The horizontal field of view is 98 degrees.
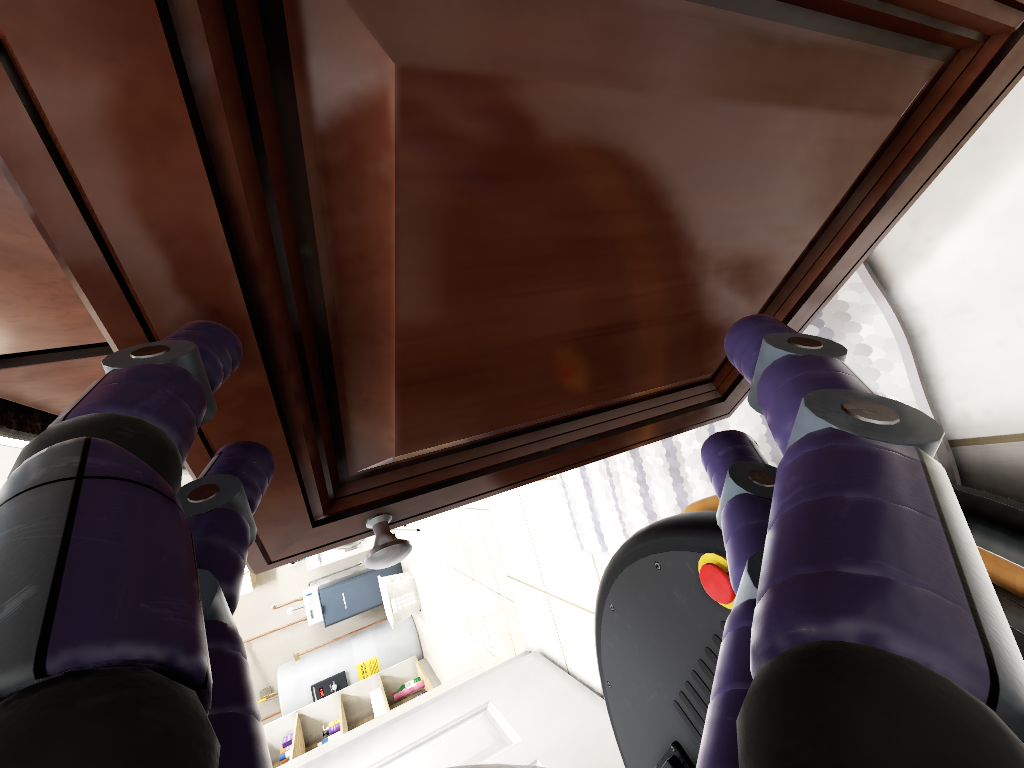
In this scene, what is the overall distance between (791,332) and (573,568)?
1174mm

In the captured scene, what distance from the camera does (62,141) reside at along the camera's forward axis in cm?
10.6

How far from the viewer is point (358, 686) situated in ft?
13.295

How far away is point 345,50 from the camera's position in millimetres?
123

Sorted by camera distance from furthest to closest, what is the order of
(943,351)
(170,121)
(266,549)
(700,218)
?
1. (943,351)
2. (266,549)
3. (700,218)
4. (170,121)

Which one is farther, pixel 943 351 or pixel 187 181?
pixel 943 351

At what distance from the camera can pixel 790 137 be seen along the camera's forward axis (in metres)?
0.214

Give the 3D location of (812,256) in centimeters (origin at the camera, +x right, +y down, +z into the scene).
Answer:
(22.1, -9.4, 32.4)

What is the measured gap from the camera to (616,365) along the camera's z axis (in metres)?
0.300

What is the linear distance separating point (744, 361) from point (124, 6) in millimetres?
173

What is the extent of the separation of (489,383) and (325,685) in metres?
4.981

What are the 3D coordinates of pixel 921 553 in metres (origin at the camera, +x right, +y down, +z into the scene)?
(0.047, 0.019, 0.050)

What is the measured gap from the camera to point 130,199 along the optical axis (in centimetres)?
12.0

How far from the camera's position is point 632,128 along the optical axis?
0.173m

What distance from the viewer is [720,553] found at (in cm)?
37.5

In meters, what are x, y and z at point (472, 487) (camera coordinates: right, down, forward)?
(-0.030, 0.079, 0.336)

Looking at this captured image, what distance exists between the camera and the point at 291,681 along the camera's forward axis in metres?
4.018

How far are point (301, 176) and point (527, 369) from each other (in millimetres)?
151

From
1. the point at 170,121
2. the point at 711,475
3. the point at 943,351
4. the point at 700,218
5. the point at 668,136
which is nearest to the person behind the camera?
the point at 170,121

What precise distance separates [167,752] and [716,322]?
339 millimetres

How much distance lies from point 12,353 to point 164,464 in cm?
39.5

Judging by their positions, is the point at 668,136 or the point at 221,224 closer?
the point at 221,224

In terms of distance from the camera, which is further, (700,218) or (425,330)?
(700,218)
